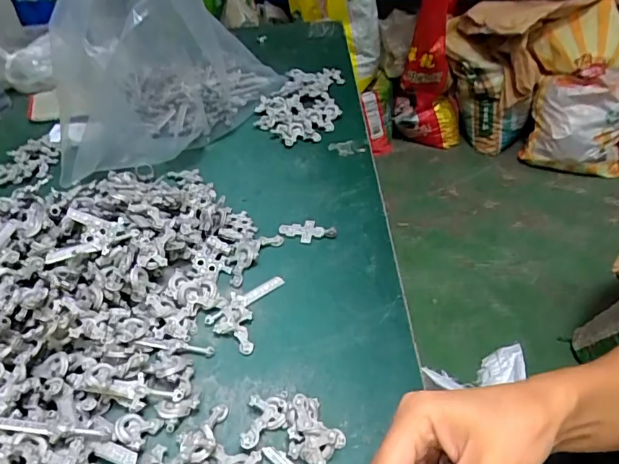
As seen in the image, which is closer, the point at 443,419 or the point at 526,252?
the point at 443,419

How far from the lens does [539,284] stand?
4.646 feet

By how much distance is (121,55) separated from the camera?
0.818m

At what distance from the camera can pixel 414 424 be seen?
9.64 inches

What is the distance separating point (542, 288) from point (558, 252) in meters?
0.190

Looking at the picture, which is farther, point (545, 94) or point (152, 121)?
point (545, 94)

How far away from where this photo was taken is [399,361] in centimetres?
37.4

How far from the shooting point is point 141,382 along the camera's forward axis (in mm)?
352

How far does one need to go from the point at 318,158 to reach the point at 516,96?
1557 millimetres

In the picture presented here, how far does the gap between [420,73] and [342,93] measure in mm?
1288

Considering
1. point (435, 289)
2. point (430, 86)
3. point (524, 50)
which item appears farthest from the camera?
point (430, 86)

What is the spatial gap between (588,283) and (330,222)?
3.935 ft

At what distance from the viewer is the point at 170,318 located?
400 mm

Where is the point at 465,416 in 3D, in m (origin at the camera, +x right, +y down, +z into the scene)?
(0.079, 0.094, 0.244)

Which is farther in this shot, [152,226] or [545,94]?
[545,94]

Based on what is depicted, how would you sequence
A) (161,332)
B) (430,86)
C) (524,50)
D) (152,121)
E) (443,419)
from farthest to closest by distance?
(430,86), (524,50), (152,121), (161,332), (443,419)

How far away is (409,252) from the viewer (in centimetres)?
151.5

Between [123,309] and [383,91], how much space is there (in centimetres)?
180.3

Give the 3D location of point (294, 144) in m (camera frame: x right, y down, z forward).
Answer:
(-0.020, -0.114, 0.626)

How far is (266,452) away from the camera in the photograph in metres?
0.324

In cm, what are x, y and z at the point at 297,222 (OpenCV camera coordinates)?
(-1.2, -1.0, 49.9)

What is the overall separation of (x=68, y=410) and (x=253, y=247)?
20.6cm

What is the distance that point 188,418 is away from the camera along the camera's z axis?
1.140 feet
